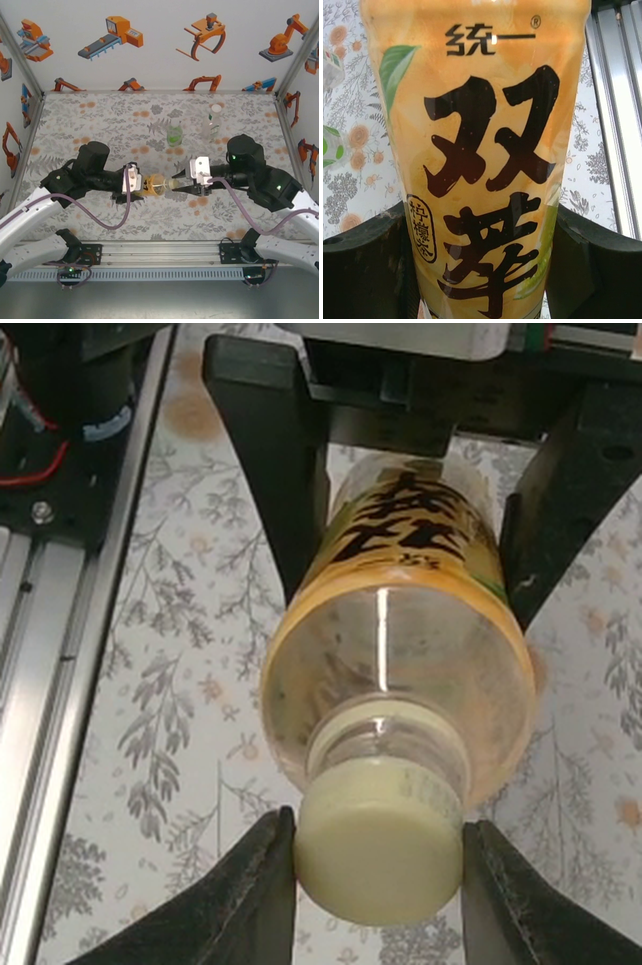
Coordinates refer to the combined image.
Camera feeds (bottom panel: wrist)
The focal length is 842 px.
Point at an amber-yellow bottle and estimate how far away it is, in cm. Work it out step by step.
Position in the image: (395, 648)
Edges: (263, 722), (529, 659)
Size in the image = sqrt((529 - 263)^2 + (722 - 659)^2) = 273 px
Physical size: about 5.8 cm
Distance from the camera = focal length * physical size / size in the image = 842 * 5.8 / 273 = 17.9 cm
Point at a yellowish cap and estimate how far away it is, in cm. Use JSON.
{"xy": [385, 842], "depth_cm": 14.0}
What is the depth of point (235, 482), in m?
0.541
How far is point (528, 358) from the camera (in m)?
0.187
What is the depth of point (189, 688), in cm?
48.0
